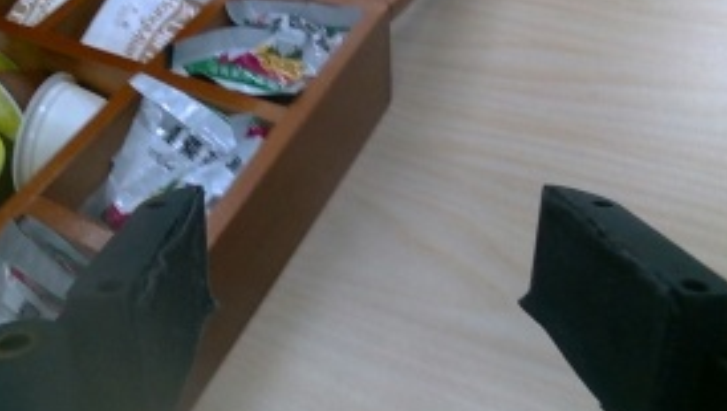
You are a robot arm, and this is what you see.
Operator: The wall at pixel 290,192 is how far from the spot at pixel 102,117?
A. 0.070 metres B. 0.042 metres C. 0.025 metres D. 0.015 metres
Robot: A
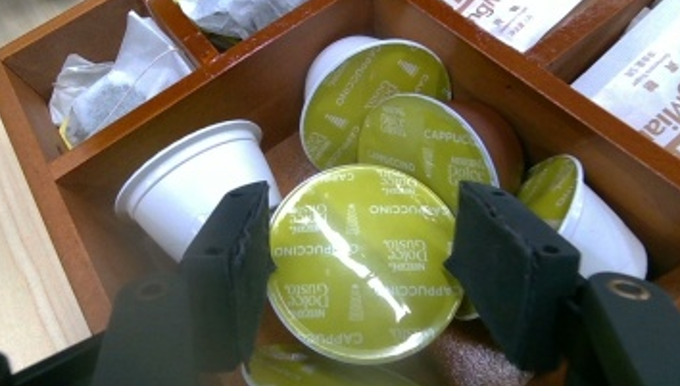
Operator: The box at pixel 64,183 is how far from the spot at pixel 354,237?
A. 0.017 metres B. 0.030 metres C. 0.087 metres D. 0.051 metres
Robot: C
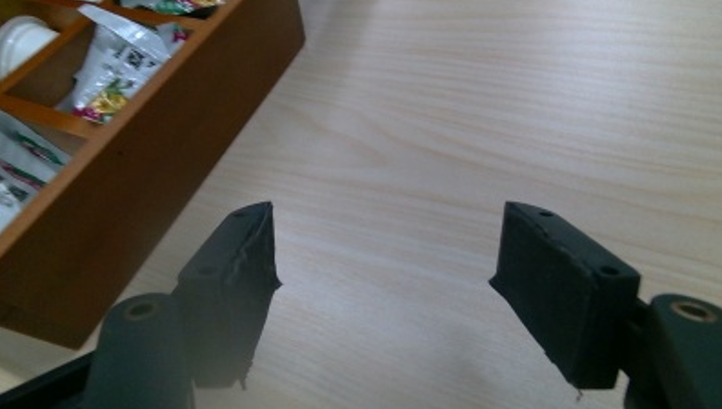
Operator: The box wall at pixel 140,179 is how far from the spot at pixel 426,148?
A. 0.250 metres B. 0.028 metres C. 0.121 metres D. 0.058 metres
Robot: C
